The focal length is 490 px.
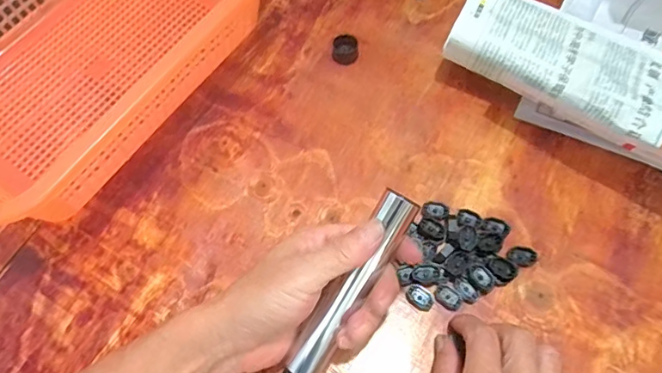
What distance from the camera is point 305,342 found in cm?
33.5

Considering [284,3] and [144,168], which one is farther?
[284,3]

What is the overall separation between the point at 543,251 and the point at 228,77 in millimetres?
325

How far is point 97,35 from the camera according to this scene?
1.641 ft

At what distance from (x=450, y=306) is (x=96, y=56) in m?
0.41

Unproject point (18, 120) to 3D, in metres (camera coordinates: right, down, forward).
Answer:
(-0.294, -0.062, 0.462)

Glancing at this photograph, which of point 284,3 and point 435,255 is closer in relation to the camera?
point 435,255

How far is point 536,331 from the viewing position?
371 mm

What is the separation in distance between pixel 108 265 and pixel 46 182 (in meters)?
0.10

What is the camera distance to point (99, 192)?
0.43 metres

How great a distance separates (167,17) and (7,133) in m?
0.19

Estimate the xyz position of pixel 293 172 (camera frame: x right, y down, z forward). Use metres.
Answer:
(-0.033, -0.013, 0.434)

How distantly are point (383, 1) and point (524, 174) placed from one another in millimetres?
233

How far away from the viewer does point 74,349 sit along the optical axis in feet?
1.23

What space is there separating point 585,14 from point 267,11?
317 mm

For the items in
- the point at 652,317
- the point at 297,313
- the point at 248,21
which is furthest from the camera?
the point at 248,21

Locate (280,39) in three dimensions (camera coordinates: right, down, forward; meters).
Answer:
(-0.051, -0.148, 0.497)

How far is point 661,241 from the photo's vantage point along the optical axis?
39.8cm

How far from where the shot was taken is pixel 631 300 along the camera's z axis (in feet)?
1.24

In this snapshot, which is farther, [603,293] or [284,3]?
[284,3]

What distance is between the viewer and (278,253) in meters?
0.32

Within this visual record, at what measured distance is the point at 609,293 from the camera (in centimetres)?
38.1

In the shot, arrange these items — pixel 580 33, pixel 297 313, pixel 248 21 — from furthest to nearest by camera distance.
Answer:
pixel 248 21 → pixel 580 33 → pixel 297 313
